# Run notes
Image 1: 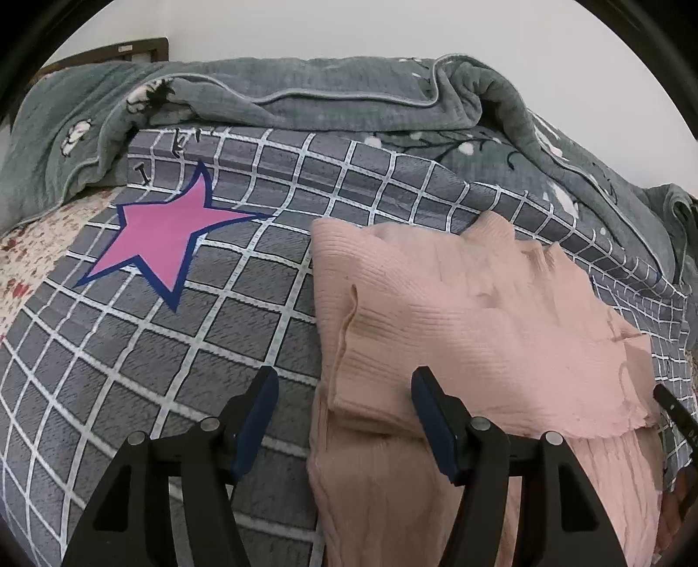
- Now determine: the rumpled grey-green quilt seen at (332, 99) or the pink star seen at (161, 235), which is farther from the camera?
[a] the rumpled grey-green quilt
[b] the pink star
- a
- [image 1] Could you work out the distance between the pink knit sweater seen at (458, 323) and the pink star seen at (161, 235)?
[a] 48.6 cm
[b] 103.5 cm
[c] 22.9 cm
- c
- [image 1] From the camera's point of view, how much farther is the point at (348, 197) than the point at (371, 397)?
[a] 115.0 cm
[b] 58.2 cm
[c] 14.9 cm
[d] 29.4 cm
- c
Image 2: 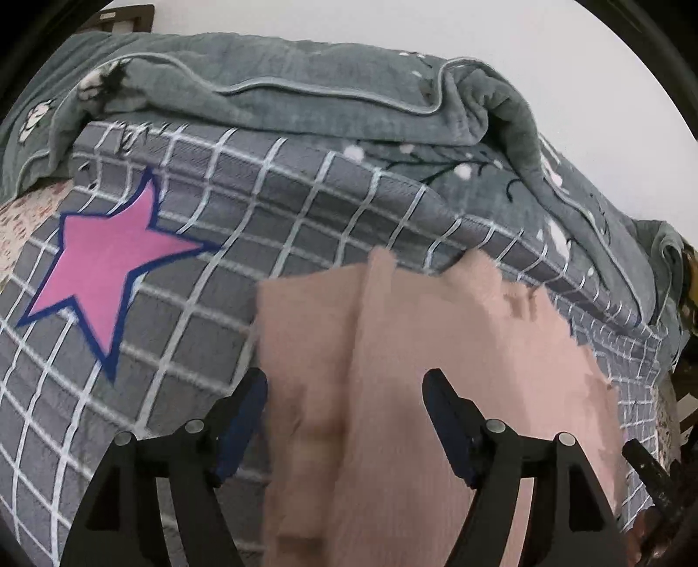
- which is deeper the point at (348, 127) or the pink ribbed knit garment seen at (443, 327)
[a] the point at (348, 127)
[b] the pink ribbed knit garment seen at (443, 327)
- a
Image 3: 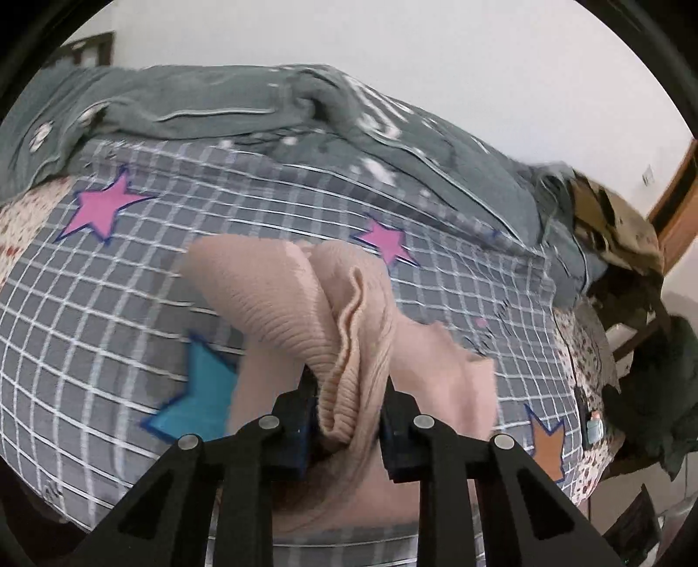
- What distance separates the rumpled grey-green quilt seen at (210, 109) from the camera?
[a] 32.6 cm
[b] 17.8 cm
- a
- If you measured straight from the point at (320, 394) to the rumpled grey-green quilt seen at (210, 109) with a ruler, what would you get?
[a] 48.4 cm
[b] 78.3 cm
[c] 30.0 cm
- a
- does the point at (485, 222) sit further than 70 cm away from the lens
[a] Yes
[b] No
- b
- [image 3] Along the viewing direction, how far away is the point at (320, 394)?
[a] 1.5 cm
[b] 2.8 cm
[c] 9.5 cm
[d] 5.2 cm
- c
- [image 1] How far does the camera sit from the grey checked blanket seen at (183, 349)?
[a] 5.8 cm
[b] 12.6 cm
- b
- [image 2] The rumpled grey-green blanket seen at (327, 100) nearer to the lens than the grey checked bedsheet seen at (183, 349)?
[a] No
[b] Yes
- a
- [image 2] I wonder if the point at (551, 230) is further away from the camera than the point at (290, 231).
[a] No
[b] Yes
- b
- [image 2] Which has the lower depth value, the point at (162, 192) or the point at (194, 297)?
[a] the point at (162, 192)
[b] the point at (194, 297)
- b
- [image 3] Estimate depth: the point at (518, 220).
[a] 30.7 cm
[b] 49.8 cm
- b
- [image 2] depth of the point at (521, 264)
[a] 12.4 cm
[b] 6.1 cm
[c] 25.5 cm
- c
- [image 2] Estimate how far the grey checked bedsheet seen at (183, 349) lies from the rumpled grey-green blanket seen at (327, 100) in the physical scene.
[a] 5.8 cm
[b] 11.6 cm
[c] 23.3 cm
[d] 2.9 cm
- c
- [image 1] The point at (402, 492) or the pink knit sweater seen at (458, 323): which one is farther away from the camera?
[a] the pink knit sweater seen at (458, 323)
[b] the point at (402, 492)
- a
